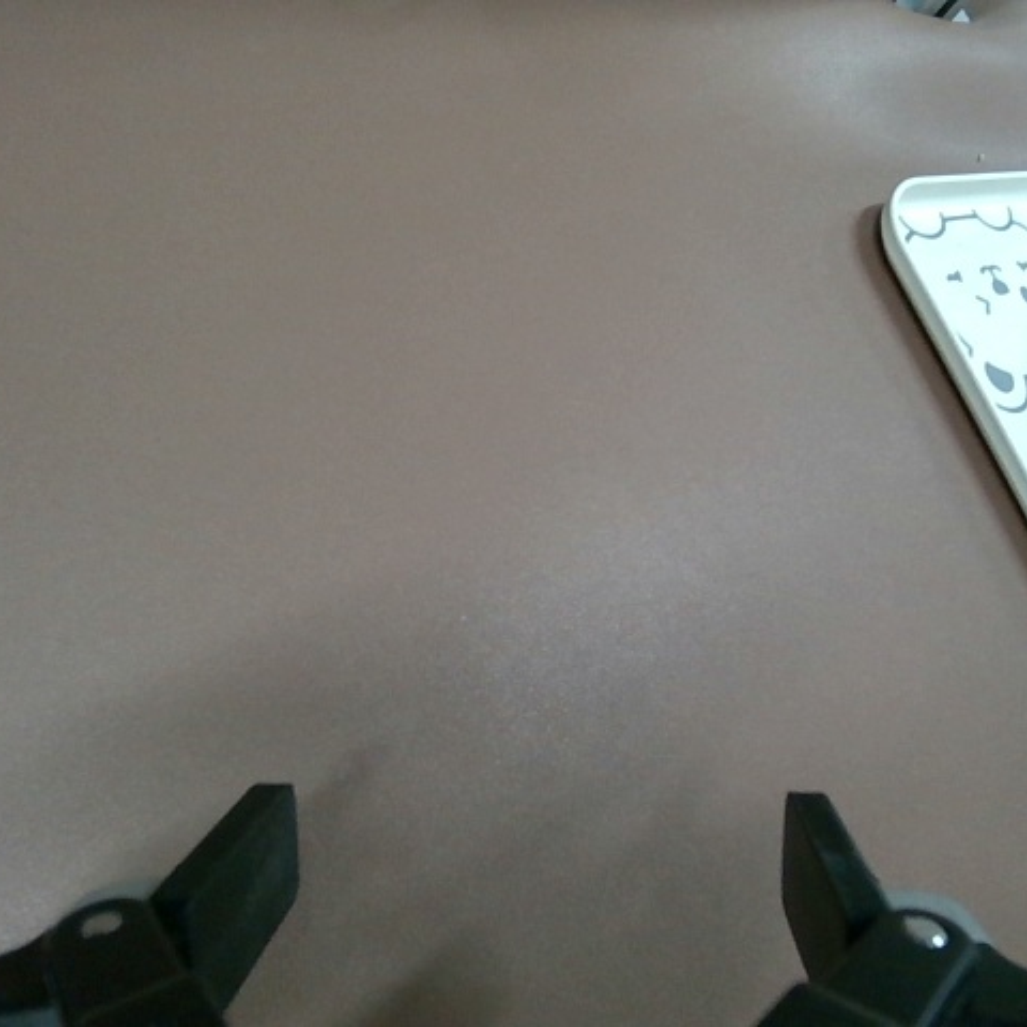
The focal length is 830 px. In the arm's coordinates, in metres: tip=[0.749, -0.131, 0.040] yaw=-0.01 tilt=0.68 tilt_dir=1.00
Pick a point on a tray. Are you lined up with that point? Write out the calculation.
Tray: pixel (1023, 268)
Where the gripper would land if it went straight down: (486, 855)
Gap right in the image ≈ 0.255 m
Gap up in the image ≈ 0.273 m
Image right, in the arm's axes = (cos(yaw), sin(yaw)) = (cos(-0.01), sin(-0.01)) = (1.000, -0.010)
Image up, in the arm's axes = (-sin(yaw), cos(yaw)) = (0.010, 1.000)
Move = gap right × image right + gap up × image up = 0.255 × (1.000, -0.010) + 0.273 × (0.010, 1.000) = (0.258, 0.270) m
Target = tip + move = (0.749, -0.131) + (0.258, 0.270) = (1.007, 0.139) m
Distance to move = √(0.258² + 0.270²) = 0.373 m
Lined up (within 0.02 m)? 0.373 ≥ 0.02, so no
